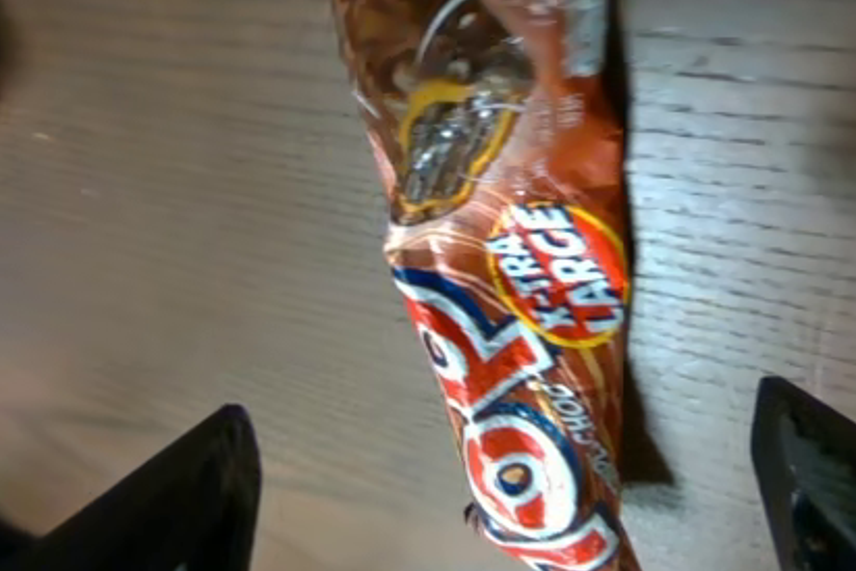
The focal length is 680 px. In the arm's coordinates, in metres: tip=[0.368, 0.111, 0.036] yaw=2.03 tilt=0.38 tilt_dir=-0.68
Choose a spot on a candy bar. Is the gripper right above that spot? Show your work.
Candy bar: pixel (491, 248)
Spot straight below the gripper: (543, 308)
Error right in the image ≈ -0.009 m
Error up in the image ≈ 0.012 m
Image right, in the arm's axes = (cos(yaw), sin(yaw)) = (cos(2.03), sin(2.03)) = (-0.443, 0.896)
Image up, in the arm's axes = (-sin(yaw), cos(yaw)) = (-0.896, -0.443)
Move = error right × image right + error up × image up = -0.009 × (-0.443, 0.896) + 0.012 × (-0.896, -0.443) = (-0.007, -0.013) m
Target = tip + move = (0.368, 0.111) + (-0.007, -0.013) = (0.361, 0.098) m
Distance to move = √((-0.007)² + (-0.013)²) = 0.015 m
Lined up (within 0.02 m)? 0.015 < 0.02, so yes
